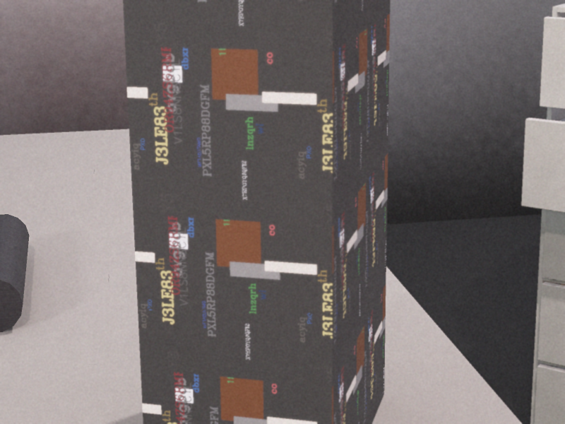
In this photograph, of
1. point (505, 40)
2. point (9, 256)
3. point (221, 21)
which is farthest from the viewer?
point (505, 40)

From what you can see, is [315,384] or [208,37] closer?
[208,37]

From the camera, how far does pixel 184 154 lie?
357 millimetres

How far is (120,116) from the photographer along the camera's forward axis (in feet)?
10.64

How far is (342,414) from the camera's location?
1.269ft

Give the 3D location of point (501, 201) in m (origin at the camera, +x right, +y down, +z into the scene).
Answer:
(0.666, -0.031, 3.531)

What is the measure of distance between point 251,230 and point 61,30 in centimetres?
289.7

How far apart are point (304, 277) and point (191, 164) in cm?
4.9

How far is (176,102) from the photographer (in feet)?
1.16

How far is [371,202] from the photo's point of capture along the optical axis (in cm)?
41.5

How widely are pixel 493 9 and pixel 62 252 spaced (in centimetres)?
286.7

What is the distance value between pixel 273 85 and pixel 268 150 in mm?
20

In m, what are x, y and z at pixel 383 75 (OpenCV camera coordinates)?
(0.037, -0.050, 0.424)

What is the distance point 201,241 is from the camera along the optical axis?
0.36 m

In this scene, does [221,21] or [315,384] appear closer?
[221,21]

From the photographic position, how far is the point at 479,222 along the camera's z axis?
3494mm

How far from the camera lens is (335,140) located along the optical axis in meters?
0.35

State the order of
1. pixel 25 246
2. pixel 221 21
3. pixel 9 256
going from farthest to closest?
pixel 25 246
pixel 9 256
pixel 221 21

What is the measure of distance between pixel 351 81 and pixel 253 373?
3.86 inches

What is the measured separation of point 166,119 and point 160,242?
40mm

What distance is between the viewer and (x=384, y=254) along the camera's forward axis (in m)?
0.45

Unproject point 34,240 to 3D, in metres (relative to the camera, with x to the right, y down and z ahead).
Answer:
(-0.145, 0.017, 0.681)
